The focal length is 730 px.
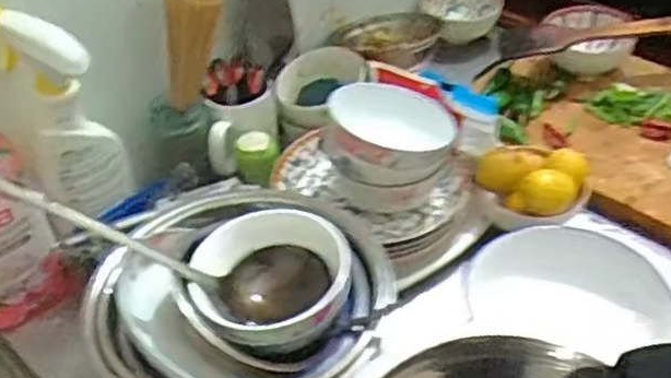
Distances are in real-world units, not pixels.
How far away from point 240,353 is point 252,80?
38.8 cm

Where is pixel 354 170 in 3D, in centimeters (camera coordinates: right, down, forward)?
(1.8, -1.7, 69.8)

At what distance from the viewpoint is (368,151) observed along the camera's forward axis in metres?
0.677

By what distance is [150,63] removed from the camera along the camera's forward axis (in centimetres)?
80.0

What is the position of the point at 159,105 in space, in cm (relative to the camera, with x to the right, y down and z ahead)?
(-18.9, -9.0, 78.5)

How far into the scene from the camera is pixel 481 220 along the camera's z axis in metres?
0.762

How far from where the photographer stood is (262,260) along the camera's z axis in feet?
2.021

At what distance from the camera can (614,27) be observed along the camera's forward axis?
945mm

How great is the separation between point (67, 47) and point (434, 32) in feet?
1.804

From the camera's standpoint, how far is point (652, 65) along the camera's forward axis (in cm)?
97.9

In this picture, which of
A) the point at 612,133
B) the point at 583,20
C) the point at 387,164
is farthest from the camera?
the point at 583,20

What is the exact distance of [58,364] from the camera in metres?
0.683

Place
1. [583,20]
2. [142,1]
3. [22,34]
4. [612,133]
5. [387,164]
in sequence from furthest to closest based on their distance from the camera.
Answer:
[583,20] > [612,133] > [142,1] > [387,164] > [22,34]

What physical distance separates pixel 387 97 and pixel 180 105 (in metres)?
0.221

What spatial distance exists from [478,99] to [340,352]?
0.343 meters

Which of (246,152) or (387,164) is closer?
(387,164)

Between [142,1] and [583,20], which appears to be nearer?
[142,1]

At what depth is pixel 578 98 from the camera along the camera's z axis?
3.086 ft

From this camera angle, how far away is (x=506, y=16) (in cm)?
111.9

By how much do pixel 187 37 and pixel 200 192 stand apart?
16.3 centimetres

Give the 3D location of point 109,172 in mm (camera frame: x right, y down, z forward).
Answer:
(-230, -17, 743)
